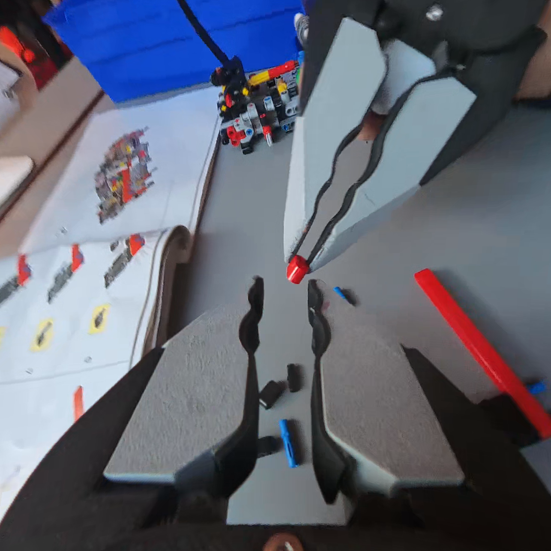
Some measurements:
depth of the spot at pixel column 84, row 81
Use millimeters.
Roughly 605 millimeters.
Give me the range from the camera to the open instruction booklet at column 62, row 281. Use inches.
Roughly 10.8 inches.
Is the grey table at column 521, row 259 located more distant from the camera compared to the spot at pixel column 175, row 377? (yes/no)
Yes.
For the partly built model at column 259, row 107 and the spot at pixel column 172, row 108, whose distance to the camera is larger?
The spot at pixel column 172, row 108.
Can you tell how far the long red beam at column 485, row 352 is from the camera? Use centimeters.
Roughly 16.4 centimeters.
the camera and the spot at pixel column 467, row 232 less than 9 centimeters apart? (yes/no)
No.
